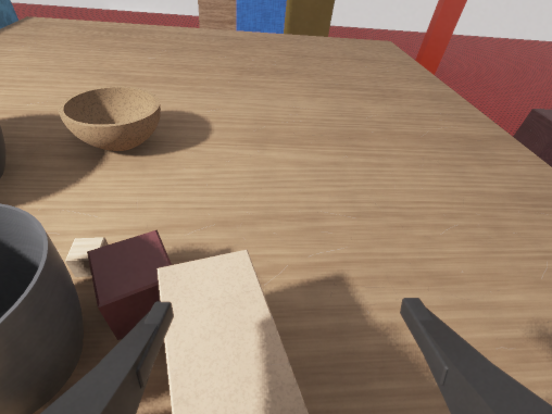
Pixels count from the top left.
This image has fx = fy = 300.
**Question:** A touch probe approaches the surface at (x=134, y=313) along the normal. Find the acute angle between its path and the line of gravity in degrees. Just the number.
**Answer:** 90

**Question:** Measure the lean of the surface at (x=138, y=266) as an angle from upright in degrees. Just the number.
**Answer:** 90

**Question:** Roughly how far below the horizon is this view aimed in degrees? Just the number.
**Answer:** 42

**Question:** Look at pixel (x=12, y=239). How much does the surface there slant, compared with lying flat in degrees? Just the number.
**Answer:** 87

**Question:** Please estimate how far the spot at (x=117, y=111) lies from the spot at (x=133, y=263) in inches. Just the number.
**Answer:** 10

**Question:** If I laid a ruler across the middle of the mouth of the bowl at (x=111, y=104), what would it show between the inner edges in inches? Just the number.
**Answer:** 4

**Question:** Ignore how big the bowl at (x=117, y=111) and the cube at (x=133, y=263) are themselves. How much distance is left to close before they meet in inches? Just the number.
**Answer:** 6

